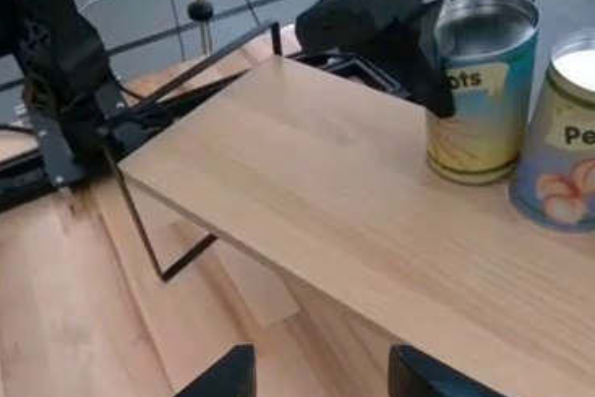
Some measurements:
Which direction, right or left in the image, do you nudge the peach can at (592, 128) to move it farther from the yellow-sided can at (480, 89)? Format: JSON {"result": "right"}
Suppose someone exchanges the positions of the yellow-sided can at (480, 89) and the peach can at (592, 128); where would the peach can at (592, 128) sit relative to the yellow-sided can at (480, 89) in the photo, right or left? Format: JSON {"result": "left"}
